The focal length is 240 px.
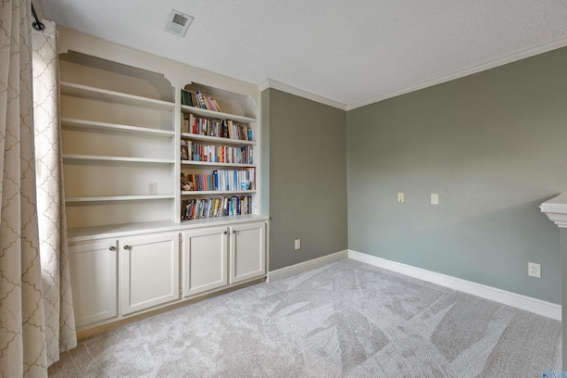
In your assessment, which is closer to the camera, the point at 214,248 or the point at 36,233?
the point at 36,233

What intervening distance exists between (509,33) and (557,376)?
2360 millimetres

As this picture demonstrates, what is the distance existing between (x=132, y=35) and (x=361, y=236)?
340 cm

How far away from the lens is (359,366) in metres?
1.55

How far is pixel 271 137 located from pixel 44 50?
1927 mm

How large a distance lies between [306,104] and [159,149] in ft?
6.06

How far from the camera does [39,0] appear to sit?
157 centimetres

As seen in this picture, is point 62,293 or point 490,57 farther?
point 490,57

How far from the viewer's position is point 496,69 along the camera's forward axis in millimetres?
2313

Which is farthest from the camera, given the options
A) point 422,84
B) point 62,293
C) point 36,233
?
point 422,84

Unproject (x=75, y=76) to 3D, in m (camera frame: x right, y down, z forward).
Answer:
(-1.80, -0.98, 2.11)

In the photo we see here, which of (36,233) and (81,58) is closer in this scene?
(36,233)

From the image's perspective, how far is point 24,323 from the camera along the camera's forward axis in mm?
955

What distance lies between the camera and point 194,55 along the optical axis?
2229 mm

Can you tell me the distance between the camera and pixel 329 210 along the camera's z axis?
11.4ft

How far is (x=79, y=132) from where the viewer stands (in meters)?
2.11

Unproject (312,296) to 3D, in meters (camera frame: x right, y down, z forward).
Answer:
(0.29, 1.07, 2.45)

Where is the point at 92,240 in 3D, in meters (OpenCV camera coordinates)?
(-1.42, 0.38, 1.82)

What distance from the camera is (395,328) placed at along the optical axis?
6.33ft

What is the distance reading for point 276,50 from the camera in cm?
215

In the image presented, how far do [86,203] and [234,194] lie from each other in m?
1.43

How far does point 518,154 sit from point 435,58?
3.78ft

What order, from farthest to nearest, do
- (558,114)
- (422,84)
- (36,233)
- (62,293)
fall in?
(422,84) > (558,114) > (62,293) > (36,233)
